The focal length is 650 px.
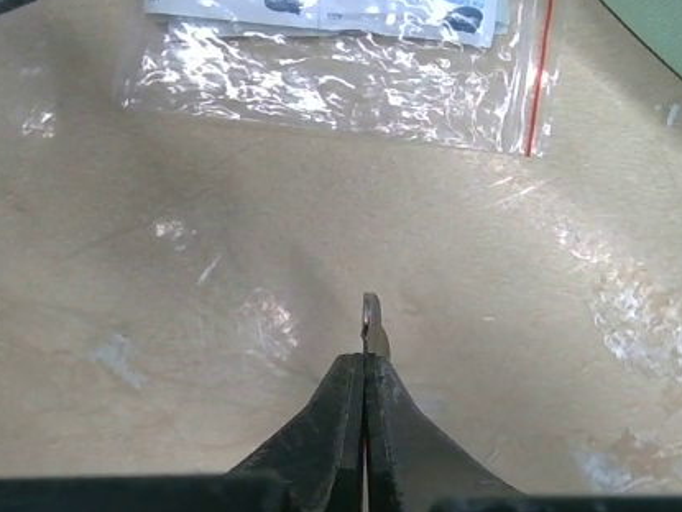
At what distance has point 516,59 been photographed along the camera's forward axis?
0.624 feet

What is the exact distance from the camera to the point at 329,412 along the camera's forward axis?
0.340 feet

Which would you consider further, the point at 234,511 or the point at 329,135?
the point at 329,135

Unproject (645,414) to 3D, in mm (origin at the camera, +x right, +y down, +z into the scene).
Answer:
(98, 51, 201)

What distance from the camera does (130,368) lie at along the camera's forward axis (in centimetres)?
20.6

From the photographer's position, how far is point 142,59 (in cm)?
19.4

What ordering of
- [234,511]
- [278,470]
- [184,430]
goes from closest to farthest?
[234,511]
[278,470]
[184,430]

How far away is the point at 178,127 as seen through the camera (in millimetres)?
197

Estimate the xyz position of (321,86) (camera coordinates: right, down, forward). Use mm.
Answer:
(-6, -49, 192)

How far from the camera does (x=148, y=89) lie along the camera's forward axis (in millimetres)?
195

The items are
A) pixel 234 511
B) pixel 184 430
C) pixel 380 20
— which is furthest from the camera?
pixel 184 430

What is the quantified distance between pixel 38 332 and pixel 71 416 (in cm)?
2.9

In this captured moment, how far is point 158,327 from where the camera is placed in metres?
0.204

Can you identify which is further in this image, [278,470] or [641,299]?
[641,299]

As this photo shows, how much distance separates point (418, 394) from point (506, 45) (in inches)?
4.30

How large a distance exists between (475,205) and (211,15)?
9.3 cm

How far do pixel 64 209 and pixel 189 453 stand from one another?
86 mm

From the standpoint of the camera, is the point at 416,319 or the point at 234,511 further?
the point at 416,319

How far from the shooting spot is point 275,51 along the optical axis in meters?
0.192

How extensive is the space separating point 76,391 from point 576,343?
15.9cm

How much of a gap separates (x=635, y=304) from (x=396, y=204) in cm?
8.1

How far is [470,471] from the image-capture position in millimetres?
80

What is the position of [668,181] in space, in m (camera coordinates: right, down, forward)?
(0.099, -0.023, 0.193)
